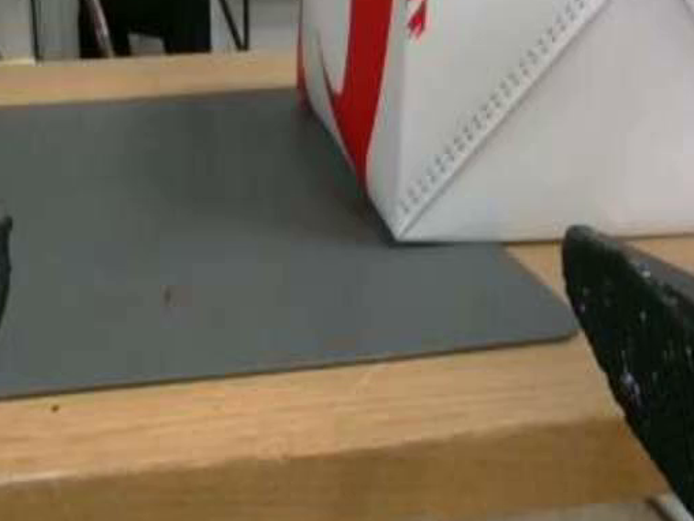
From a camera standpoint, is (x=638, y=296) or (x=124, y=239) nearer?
(x=638, y=296)

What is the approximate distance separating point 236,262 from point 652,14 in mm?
178

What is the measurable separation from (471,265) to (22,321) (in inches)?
6.66

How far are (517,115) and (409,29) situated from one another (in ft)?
0.168

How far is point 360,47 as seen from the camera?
311 millimetres

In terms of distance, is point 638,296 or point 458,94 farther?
point 458,94

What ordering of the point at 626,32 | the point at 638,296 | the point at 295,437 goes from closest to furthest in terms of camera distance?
the point at 638,296 < the point at 295,437 < the point at 626,32

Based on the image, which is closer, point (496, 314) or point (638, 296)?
point (638, 296)

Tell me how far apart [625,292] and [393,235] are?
0.565ft

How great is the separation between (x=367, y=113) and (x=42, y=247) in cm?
15.4

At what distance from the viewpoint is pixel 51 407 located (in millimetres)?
181

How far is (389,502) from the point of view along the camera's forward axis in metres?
0.180

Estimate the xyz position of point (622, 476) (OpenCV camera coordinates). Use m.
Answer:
(0.069, 0.041, 0.188)

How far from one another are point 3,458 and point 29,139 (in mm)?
335

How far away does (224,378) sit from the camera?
0.197 metres

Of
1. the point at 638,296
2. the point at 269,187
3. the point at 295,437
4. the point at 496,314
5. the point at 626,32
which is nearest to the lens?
the point at 638,296

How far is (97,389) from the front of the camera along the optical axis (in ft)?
0.618

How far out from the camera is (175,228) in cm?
29.4

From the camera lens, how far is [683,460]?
0.103m

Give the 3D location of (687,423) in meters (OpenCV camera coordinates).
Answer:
(0.046, 0.016, 0.101)

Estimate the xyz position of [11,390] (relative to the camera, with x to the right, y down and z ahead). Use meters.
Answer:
(-0.099, 0.030, 0.185)

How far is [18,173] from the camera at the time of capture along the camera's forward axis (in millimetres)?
374

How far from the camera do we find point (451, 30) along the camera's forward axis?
264 millimetres
